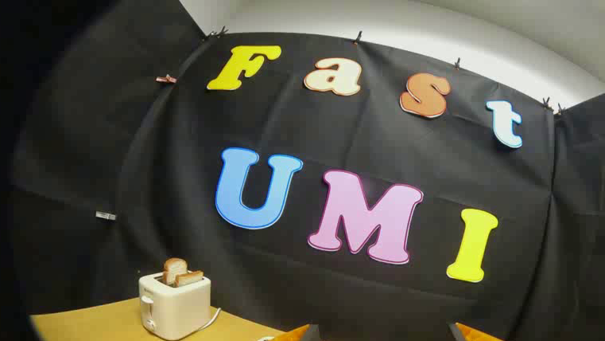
Operator: Need the closer of the point at (247, 80) and the point at (234, 295) to the camera.
Robot: The point at (234, 295).
Operator: I'd like the distance from the camera to the point at (333, 102). (Unit: millimeters)
Robot: Approximately 996 mm.
Operator: Tell me how far into the scene the point at (325, 268) sits, measured from the camera. (Unit: millimeters)
Robot: Approximately 782 mm.
Operator: Give an estimate of the distance between the point at (333, 102) and the point at (234, 295). (Unit: millimeters)
Robot: Approximately 893 mm.
Operator: From this vantage point, how far off is the point at (246, 166) (millimeters)?
Robot: Approximately 971 mm.
Operator: Can you tell me which is farther away, the point at (477, 311) or the point at (207, 267)?
Robot: The point at (207, 267).
